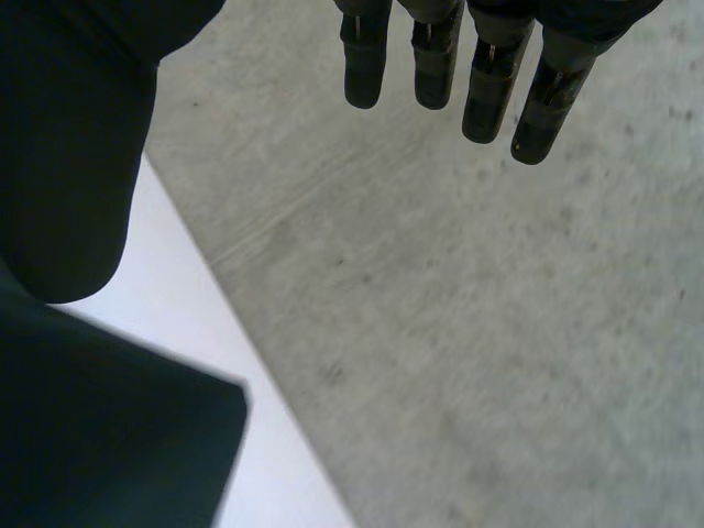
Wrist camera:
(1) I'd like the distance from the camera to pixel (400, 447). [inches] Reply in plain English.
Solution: Relative to the camera, pixel (400, 447) sits at a depth of 19.9 inches.
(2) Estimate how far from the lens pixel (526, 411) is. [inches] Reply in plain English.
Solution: Pixel (526, 411) has a depth from the camera of 19.0 inches.
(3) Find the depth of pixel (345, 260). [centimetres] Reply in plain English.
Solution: The camera sees pixel (345, 260) at a depth of 54.4 centimetres.
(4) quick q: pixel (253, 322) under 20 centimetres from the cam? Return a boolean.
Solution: false
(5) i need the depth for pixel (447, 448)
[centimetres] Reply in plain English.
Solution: The distance from the camera to pixel (447, 448) is 49.4 centimetres.
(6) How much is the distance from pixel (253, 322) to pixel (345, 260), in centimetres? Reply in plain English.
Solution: Measured in 3D, the distance from pixel (253, 322) to pixel (345, 260) is 14.4 centimetres.
